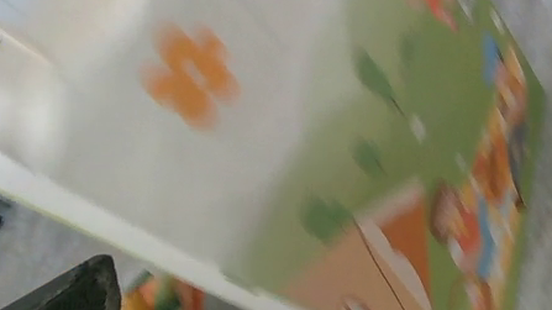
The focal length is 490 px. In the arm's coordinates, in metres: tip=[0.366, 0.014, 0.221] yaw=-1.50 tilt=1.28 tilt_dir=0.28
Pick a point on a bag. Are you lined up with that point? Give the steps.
Bag: at (256, 89)
Going straight down, the gripper lands: below the picture
Error right in the picture ≈ -0.029 m
Error up in the picture ≈ 0.064 m
Picture right, in the arm's axes = (cos(yaw), sin(yaw)) = (cos(-1.50), sin(-1.50)) = (0.071, -0.997)
Picture up, in the arm's axes = (-sin(yaw), cos(yaw)) = (0.997, 0.071)
Move = error right × picture right + error up × picture up = -0.029 × (0.071, -0.997) + 0.064 × (0.997, 0.071) = (0.062, 0.033) m
New position = tip + move = (0.366, 0.014) + (0.062, 0.033) = (0.428, 0.047) m
Distance to move = √(0.062² + 0.033²) = 0.070 m
Lined up (within 0.02 m)? 0.070 ≥ 0.02, so no
